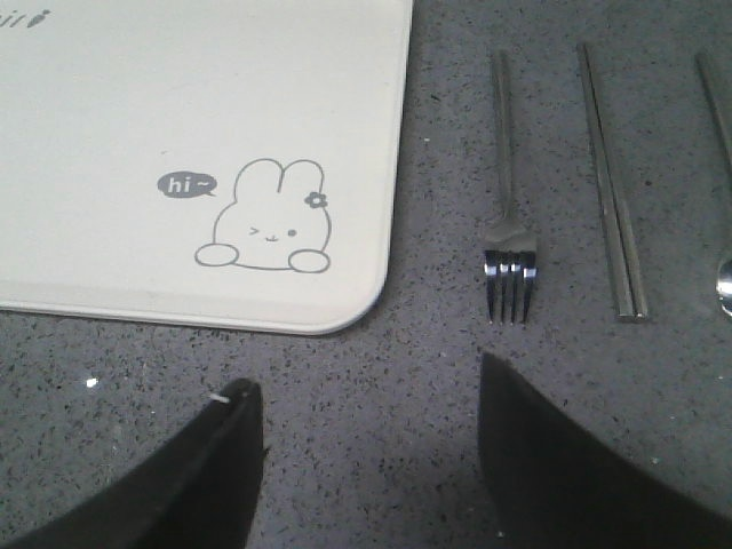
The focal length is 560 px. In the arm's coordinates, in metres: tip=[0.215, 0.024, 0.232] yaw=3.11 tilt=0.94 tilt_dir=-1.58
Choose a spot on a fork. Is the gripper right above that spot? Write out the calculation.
Fork: pixel (509, 265)
Where the gripper would land: (388, 517)
Error right in the picture ≈ 0.062 m
Error up in the picture ≈ 0.108 m
Picture right, in the arm's axes = (cos(yaw), sin(yaw)) = (cos(3.11), sin(3.11)) = (-1.000, 0.032)
Picture up, in the arm's axes = (-sin(yaw), cos(yaw)) = (-0.032, -1.000)
Move = error right · picture right + error up · picture up = 0.062 · (-1.000, 0.032) + 0.108 · (-0.032, -1.000) = (-0.065, -0.106) m
Goal = tip + move = (0.215, 0.024) + (-0.065, -0.106) = (0.150, -0.082) m
Length of the move = √((-0.065)² + (-0.106)²) = 0.124 m
Lined up (within 0.02 m)? 0.124 ≥ 0.02, so no
